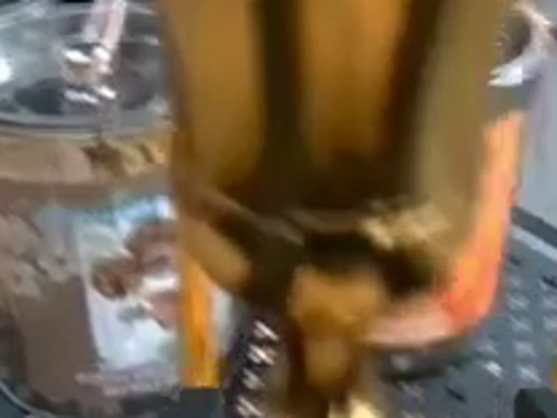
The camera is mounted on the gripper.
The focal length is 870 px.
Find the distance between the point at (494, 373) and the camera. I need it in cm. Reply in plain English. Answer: The estimated depth of the point at (494, 373) from the camera is 25.2 centimetres.
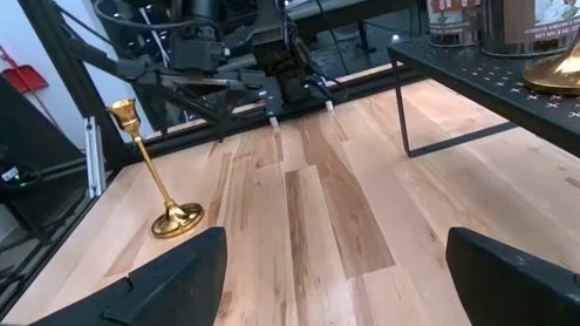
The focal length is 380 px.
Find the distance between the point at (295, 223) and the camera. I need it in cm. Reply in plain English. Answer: The estimated depth of the point at (295, 223) from the camera is 40.8 centimetres.
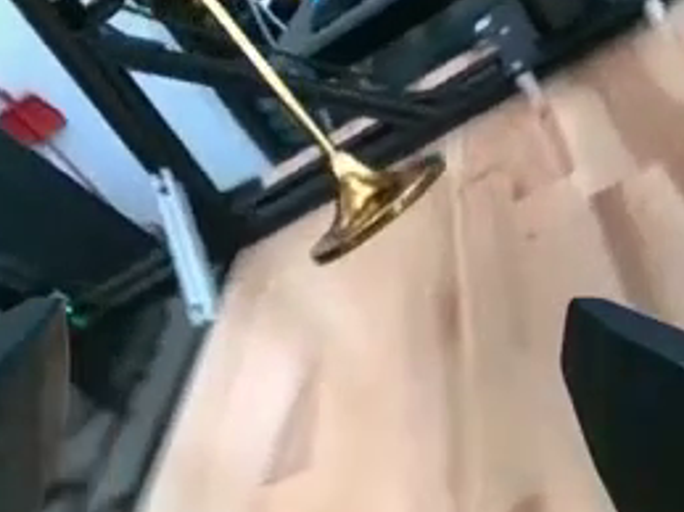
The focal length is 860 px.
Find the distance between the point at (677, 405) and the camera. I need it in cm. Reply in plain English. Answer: The estimated depth of the point at (677, 405) from the camera is 8.8 centimetres.
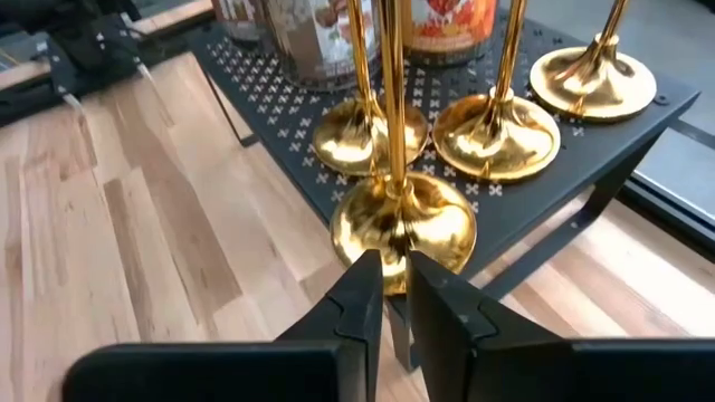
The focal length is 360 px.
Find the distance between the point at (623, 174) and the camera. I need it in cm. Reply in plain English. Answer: The estimated depth of the point at (623, 174) from the camera is 26.1 centimetres.
